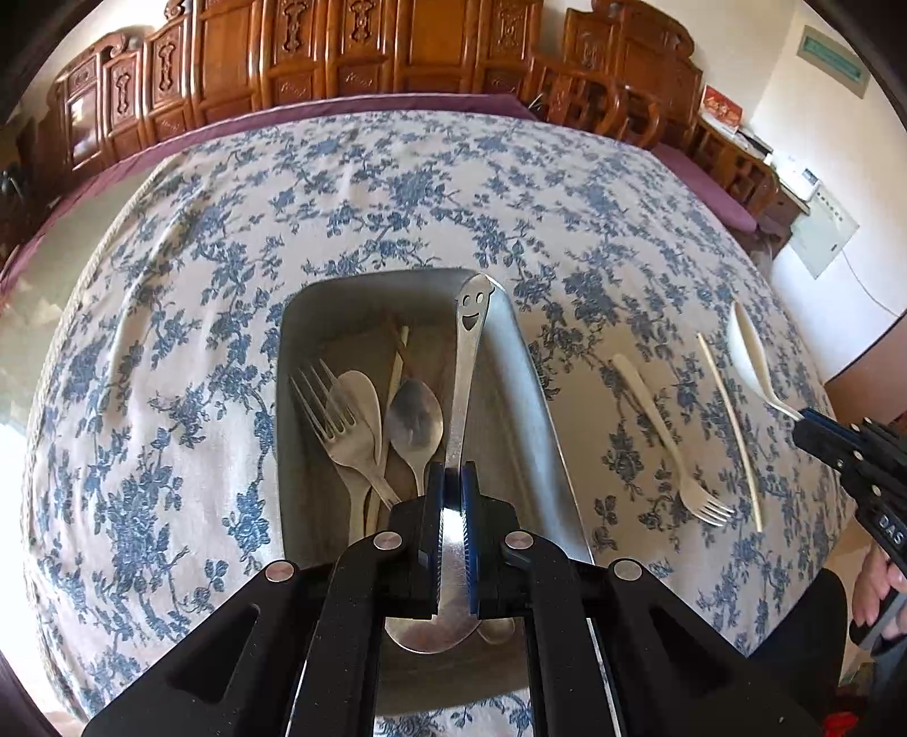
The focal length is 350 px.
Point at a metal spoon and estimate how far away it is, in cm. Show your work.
Position in the image: (414, 423)
Edge pixels: (385, 427), (439, 444)
Size in the image = sqrt((439 - 385)**2 + (444 - 427)**2) = 57 px
Real size ~ 3.0 cm
Distance = focal length * real size / size in the image = 350 * 3.0 / 57 = 18.4 cm
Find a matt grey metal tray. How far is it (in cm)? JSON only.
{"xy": [335, 321], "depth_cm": 19.9}
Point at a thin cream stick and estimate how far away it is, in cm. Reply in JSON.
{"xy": [710, 359], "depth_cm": 26.4}
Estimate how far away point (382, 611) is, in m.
0.063
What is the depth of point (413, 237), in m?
0.281
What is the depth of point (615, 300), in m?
0.280
